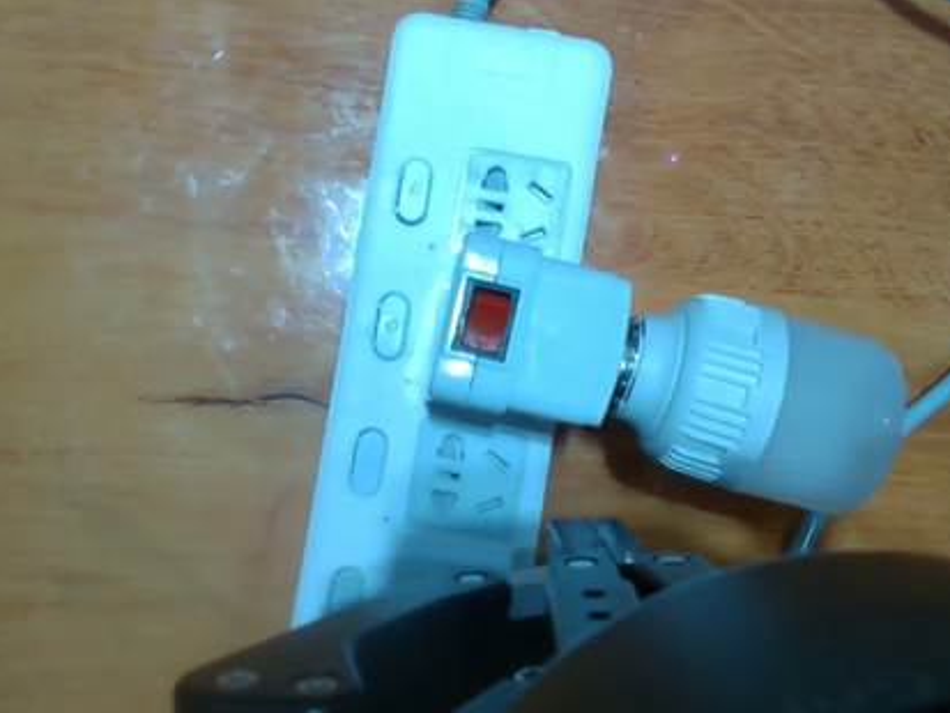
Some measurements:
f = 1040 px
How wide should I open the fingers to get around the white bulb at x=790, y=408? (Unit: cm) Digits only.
4.5
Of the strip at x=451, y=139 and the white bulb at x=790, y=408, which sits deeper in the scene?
strip
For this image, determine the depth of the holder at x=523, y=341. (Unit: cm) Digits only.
25.5
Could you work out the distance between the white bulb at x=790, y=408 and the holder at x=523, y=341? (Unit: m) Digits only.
0.067
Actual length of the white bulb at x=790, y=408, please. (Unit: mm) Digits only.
69
